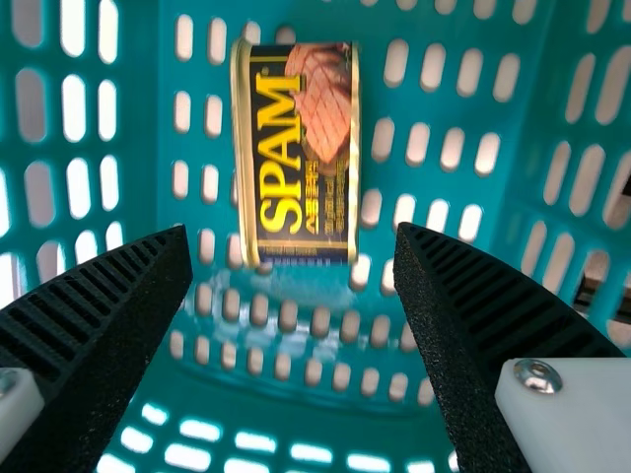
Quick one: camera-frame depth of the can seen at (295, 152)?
About 154 mm
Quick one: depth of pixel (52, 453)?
About 69 mm
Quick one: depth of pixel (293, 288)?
About 230 mm
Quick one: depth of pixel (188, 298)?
About 242 mm
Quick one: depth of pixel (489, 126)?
About 193 mm
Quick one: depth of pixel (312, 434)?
About 233 mm
